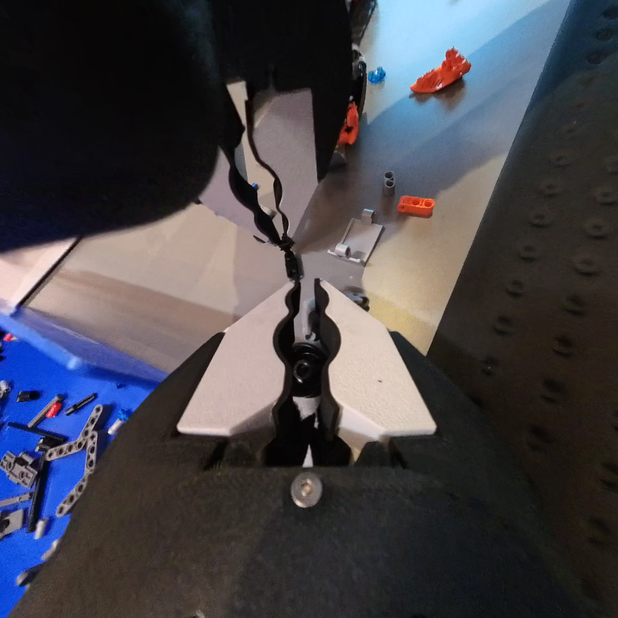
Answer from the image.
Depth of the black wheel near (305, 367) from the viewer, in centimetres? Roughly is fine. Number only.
15
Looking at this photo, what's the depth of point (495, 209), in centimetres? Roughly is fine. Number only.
16
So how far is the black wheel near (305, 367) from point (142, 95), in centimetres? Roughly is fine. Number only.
14
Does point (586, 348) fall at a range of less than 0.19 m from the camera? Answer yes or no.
yes
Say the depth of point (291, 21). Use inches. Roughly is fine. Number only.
3
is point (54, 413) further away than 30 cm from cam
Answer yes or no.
no
